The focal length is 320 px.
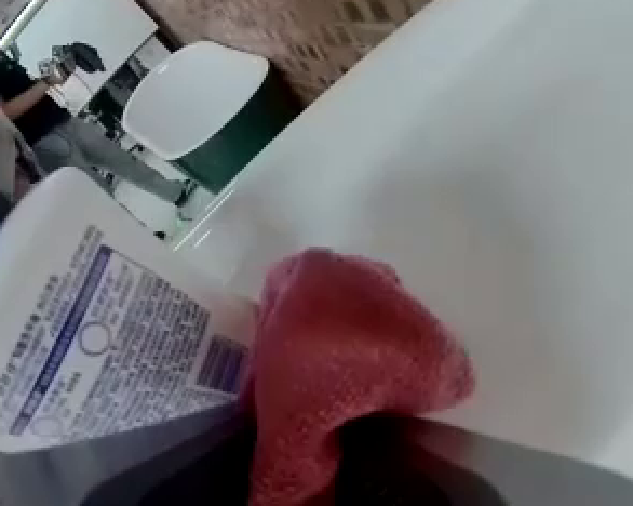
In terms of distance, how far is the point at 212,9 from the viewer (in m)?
1.13

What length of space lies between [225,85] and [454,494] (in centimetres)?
146.9

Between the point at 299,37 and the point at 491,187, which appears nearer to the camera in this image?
the point at 491,187

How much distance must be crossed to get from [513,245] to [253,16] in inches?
44.28

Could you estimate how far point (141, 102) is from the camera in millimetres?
1692

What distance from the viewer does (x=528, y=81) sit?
15.0 centimetres

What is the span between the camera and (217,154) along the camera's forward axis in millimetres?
1129

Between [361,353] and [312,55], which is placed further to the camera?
[312,55]

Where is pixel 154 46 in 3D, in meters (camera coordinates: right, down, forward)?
(-1.584, -2.043, 2.672)

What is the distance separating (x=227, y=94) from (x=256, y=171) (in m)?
1.20

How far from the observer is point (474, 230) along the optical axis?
5.49 inches

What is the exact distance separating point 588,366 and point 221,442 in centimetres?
12.4

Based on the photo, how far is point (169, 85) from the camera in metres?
1.62

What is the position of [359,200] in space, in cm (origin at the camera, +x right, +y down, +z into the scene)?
(2.3, -2.8, 16.9)

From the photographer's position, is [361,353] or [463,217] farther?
[463,217]

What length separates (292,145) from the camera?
0.628 ft

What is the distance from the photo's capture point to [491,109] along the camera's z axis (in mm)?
156

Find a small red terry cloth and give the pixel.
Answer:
[325, 370]
